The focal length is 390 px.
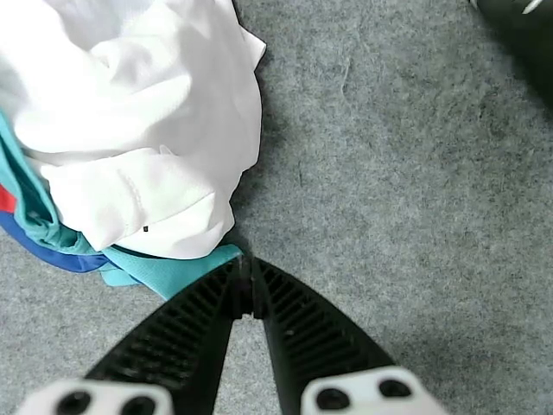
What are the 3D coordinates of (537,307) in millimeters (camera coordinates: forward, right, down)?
(264, 183, 69)

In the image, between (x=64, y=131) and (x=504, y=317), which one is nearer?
(x=64, y=131)

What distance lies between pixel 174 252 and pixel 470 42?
231 mm

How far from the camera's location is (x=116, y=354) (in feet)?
0.302

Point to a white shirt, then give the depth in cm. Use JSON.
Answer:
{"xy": [130, 112], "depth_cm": 17.0}

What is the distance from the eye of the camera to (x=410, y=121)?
267 millimetres

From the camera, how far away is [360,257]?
278 millimetres

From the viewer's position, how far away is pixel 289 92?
0.279m

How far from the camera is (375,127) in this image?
0.272m

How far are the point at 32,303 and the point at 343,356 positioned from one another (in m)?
0.310

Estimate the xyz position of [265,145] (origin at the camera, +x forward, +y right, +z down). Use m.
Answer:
(0.283, 0.001, -0.043)

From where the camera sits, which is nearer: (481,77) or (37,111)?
(37,111)

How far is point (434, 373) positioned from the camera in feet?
0.905

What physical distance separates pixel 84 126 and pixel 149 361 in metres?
0.118

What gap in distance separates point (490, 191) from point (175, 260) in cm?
21.0

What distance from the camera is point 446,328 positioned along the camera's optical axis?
27.3 centimetres

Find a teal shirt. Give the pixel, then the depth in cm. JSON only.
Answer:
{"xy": [155, 271], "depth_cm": 22.2}

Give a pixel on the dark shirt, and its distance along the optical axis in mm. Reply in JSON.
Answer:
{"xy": [518, 27], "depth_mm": 252}

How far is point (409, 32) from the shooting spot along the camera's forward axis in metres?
0.264
